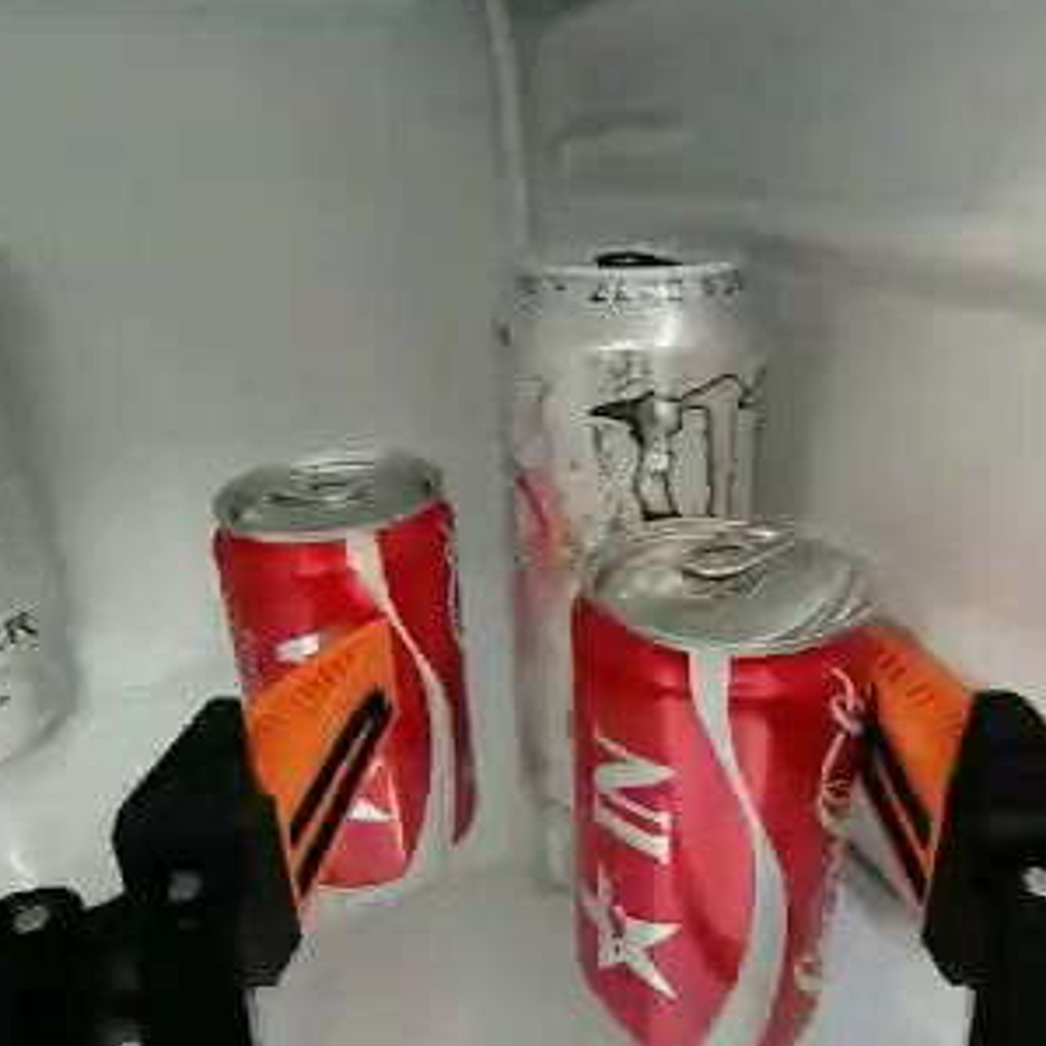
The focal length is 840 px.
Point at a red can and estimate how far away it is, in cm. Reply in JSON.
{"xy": [722, 634], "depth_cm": 14.1}
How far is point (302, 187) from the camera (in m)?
0.300
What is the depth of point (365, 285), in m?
0.318
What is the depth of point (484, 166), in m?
0.324
